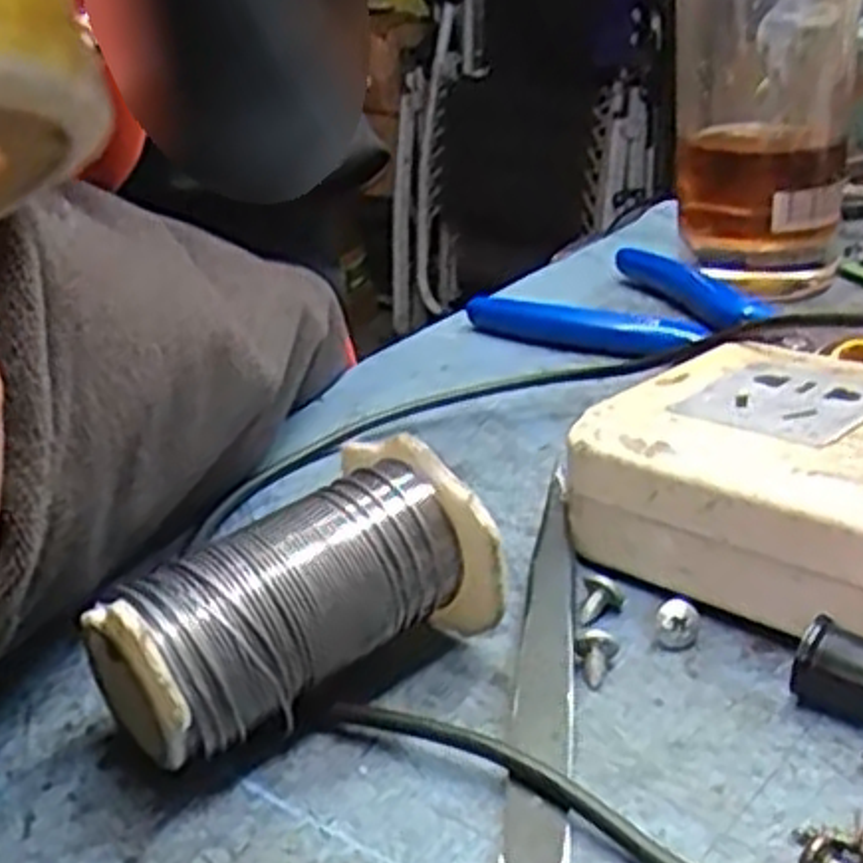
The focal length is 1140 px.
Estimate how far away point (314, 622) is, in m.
0.175
